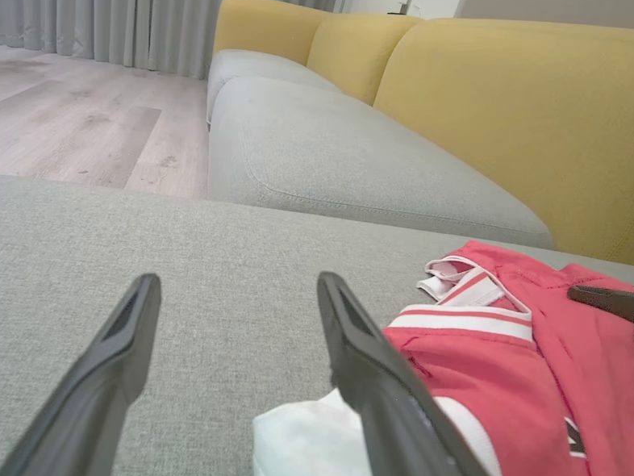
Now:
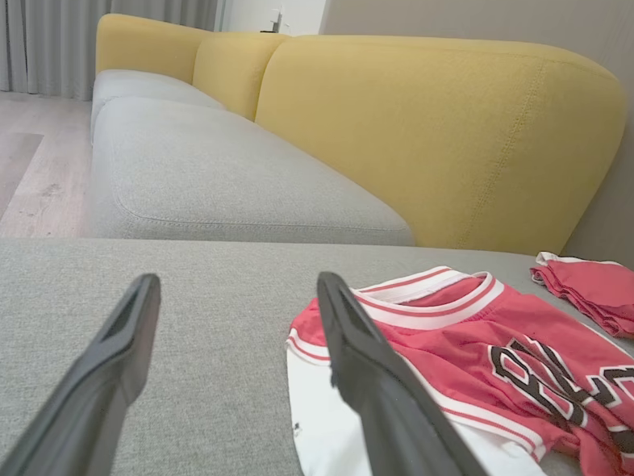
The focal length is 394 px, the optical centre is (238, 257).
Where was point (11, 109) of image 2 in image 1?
[134, 84]
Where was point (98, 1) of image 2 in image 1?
out of view
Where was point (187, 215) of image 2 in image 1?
[318, 193]
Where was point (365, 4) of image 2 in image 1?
out of view
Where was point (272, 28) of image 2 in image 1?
[400, 10]
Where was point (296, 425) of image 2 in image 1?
hidden
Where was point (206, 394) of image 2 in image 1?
hidden
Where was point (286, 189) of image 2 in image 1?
[418, 178]
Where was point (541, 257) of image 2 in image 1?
out of view
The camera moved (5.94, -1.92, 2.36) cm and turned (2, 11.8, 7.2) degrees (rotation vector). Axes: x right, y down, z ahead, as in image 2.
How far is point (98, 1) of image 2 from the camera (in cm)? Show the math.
In image 1: out of view, so can't triangulate
Depth ≈ 301.4 cm
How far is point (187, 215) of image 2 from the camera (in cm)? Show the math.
In image 1: (318, 193)
Lens distortion: small
Corrected for the turn = (318, 193) rotated by (-2, -11.8, -7.2) degrees = (228, 204)
Disparity in x = 228 − 187 = 41 px
Pixels from centre = 228 − 238 = -10 px
Depth = (focal length × move right − pixels from centre × move ahead) / disparity = (394 × 5.94 − (-10) × 2.36) / 41 = (2340.36 − (-23.6)) / 41 = 2363.96 / 41 = 57.7 cm
